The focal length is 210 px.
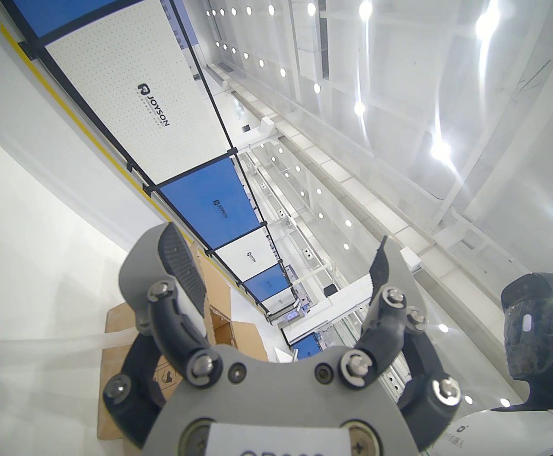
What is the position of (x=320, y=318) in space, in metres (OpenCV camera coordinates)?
(1.005, 2.301, 5.211)

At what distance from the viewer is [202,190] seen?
258.8 centimetres

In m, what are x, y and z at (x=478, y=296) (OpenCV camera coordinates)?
(3.964, 1.385, 3.906)

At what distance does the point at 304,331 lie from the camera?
205.20 inches

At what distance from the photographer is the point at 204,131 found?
220.8cm

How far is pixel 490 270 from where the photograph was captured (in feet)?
12.059

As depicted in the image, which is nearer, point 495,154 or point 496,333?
point 495,154

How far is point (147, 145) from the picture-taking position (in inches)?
81.21

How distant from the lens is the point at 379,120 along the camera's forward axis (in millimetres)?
4342

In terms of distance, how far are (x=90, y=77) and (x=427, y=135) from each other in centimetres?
468.8

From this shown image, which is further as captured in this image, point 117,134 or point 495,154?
point 495,154

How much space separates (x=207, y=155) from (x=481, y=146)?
12.762ft

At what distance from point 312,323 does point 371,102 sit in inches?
207.61

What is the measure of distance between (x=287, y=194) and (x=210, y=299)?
7336 millimetres

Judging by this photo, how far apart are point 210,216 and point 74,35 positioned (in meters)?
2.071

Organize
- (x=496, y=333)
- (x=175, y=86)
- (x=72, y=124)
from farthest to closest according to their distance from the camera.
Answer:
(x=496, y=333) > (x=175, y=86) > (x=72, y=124)

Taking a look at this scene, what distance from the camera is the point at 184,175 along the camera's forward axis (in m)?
2.395

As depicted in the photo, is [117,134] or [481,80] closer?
[117,134]

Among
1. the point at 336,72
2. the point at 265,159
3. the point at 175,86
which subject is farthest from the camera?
the point at 265,159

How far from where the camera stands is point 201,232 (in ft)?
9.700

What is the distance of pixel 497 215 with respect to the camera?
123.30 inches

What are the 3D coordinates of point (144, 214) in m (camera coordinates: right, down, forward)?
(-1.392, -0.139, 2.063)

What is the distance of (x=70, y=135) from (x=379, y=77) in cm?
469.0
